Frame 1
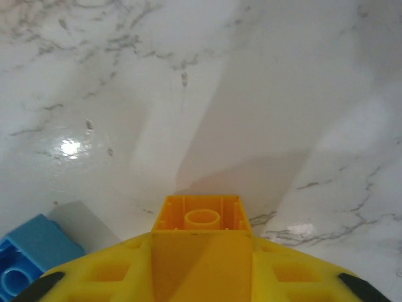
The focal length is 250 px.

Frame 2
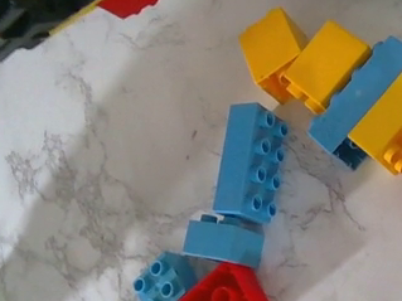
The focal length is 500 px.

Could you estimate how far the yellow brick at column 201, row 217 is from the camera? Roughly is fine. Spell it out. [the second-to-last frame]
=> ten centimetres
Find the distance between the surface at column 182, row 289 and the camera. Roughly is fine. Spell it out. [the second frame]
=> twenty-nine centimetres
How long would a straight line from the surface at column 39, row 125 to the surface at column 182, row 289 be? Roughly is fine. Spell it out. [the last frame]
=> twenty-five centimetres
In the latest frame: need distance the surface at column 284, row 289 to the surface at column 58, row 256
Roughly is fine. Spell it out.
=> twenty centimetres
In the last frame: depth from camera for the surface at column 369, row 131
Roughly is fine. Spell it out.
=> twenty-three centimetres
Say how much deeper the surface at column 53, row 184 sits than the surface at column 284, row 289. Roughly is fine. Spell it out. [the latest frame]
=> sixteen centimetres
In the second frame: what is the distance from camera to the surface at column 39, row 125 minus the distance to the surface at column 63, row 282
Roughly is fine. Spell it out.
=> nine centimetres
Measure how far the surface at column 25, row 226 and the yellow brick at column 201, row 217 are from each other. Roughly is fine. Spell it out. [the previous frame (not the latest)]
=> seven centimetres
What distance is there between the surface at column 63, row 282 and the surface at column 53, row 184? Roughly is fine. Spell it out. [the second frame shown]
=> nine centimetres
